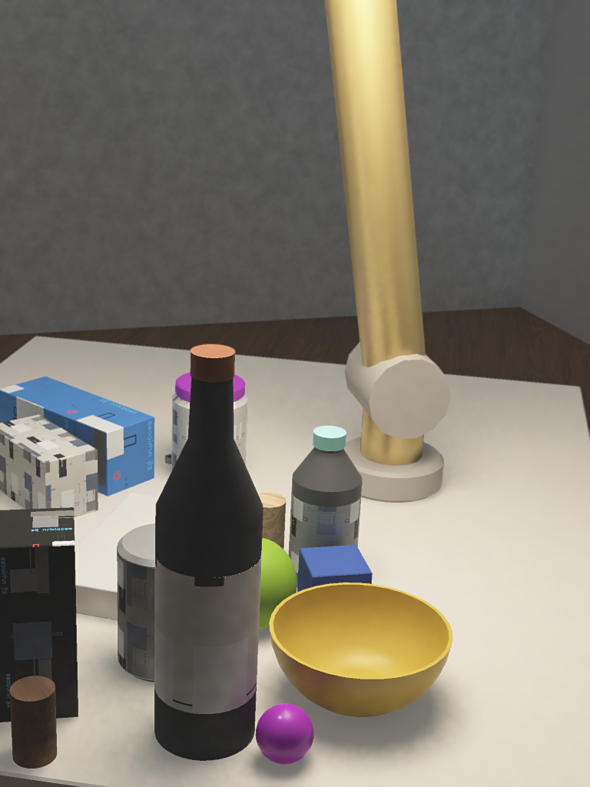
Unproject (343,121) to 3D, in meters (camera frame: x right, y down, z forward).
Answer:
(0.048, -0.271, 1.188)

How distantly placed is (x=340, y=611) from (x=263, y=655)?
7.5cm

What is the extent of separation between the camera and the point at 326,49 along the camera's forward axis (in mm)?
4523

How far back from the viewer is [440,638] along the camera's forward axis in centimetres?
95.3

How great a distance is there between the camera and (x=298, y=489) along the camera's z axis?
1084 mm

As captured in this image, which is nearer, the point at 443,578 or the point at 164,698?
the point at 164,698

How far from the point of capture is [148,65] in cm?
432.7

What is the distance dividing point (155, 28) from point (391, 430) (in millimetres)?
3361

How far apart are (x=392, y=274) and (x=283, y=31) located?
11.300 ft

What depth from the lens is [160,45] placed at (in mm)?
4317

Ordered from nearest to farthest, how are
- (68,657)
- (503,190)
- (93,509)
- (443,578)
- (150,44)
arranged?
(68,657) → (443,578) → (93,509) → (150,44) → (503,190)

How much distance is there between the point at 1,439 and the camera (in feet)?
4.123

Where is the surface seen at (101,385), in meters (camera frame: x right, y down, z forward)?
(-0.264, -0.011, 1.616)

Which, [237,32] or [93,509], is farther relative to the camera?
[237,32]

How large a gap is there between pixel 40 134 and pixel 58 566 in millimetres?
3658

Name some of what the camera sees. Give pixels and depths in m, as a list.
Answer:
- box (91, 425): 1.275 m
- bowl (359, 646): 0.996 m

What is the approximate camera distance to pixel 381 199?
1.202m

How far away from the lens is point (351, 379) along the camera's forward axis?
52.05 inches
